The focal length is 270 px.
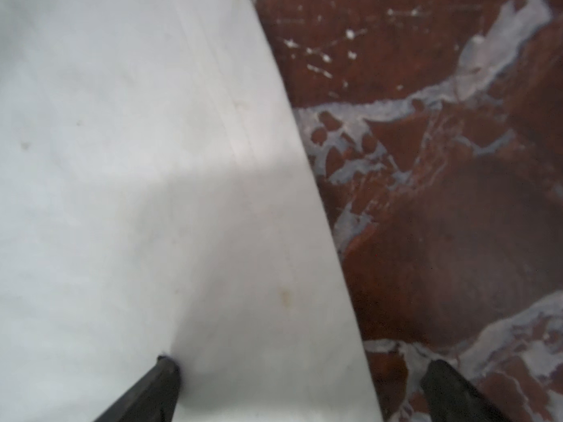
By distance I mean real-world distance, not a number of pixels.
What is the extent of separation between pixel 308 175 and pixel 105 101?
0.211 ft

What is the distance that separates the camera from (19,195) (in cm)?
9.2

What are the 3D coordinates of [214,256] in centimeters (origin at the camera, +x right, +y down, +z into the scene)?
(-2.1, 1.4, 9.1)

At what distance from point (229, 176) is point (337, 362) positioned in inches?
2.75

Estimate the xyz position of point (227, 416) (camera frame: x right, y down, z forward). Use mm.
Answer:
(-19, 69, 99)

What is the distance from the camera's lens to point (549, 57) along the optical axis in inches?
2.98

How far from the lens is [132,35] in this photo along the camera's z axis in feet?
0.275

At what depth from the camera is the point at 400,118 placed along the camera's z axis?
0.268ft

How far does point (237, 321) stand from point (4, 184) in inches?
3.32

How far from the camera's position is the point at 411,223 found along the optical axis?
86 millimetres

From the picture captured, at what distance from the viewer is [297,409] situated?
9.6 centimetres

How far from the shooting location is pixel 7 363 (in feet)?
0.336

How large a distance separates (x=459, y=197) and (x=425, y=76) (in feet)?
0.119

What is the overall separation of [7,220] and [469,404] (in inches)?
5.74

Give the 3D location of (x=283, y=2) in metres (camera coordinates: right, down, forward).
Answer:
(0.001, -0.057, 0.081)

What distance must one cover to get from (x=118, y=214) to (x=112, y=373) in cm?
5.4

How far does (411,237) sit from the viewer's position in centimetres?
8.6

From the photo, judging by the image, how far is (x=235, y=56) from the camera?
0.083m
